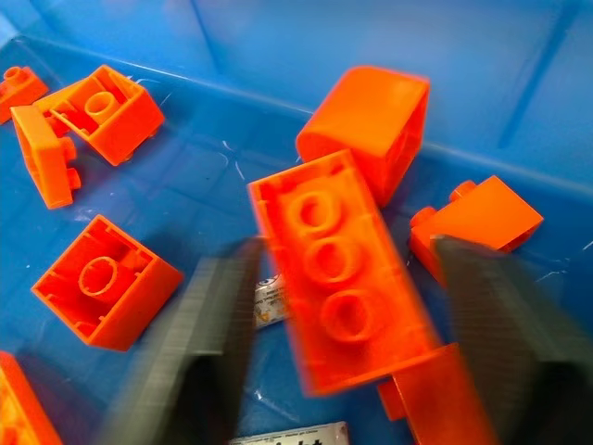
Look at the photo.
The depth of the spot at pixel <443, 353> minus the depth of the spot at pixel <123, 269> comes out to -3.6 centimetres.
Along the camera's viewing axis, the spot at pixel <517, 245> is 11.4 centimetres out.
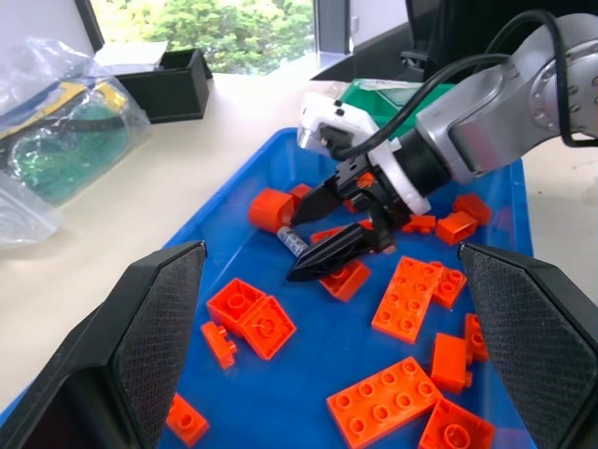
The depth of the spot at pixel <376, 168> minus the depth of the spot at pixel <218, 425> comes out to 3.8 centimetres.
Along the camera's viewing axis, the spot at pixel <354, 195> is 25.9 centimetres out.
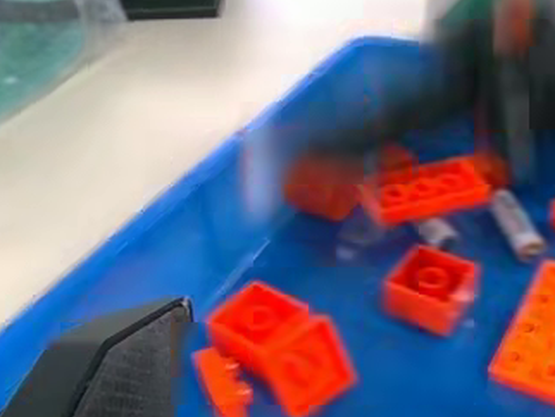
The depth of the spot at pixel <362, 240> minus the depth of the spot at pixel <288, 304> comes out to 5.9 centimetres.
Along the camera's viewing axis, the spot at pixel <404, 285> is 28.6 centimetres out.
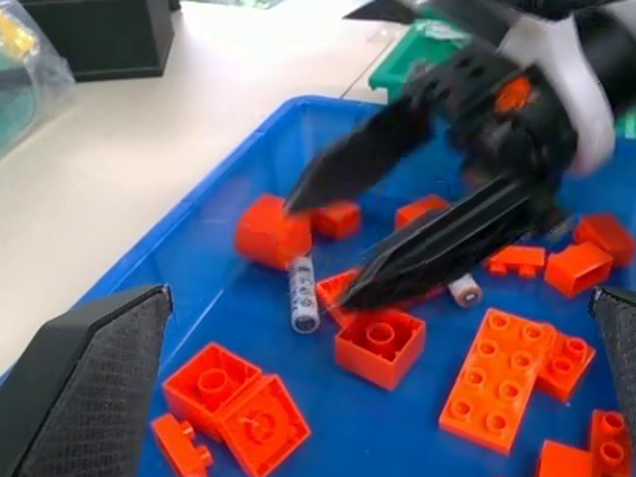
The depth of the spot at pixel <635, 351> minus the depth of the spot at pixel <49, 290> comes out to -24.8 centimetres.
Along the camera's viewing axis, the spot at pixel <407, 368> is 27.3 centimetres out.
